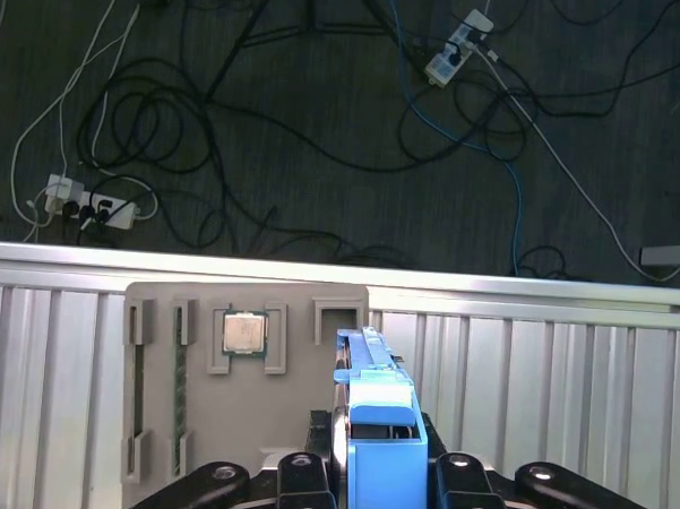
depth to the ribbed desk at (547, 380): 398 millimetres.
depth to the chip at (243, 333): 365 millimetres.
depth to point (416, 78): 1253 millimetres.
depth to the grey tray at (162, 305): 371 millimetres.
